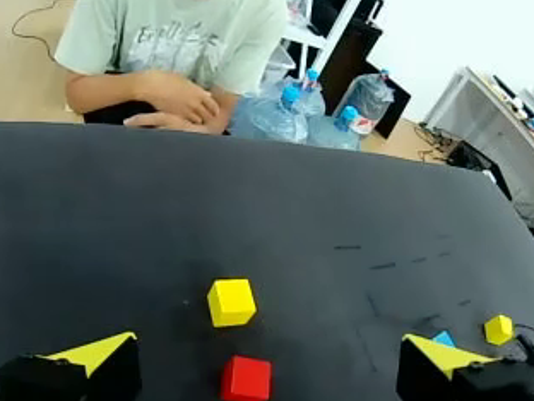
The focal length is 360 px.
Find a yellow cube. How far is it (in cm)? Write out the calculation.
Position in the image: (230, 299)
Opposite edges: (210, 304), (252, 299)
Apparent size = √((252 - 210)² + (304 - 299)²) = 42 px
Real size ≈ 3.5 cm
Depth = focal length · real size / apparent size = 360 · 3.5 / 42 = 30.0 cm
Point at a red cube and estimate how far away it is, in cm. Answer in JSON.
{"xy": [245, 381], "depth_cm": 24.4}
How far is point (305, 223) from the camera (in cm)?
42.5
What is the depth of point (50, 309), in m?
0.240
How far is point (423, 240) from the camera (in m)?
0.506
